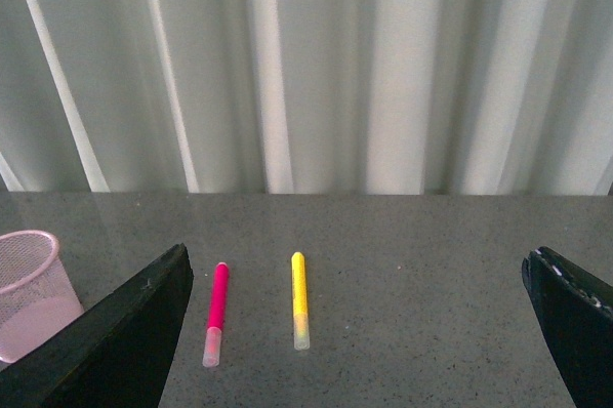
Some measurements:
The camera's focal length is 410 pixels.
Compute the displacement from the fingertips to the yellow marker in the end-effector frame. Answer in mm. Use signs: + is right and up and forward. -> -28, -283, +229
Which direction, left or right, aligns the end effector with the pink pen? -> left
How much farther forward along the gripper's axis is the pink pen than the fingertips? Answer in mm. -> 239
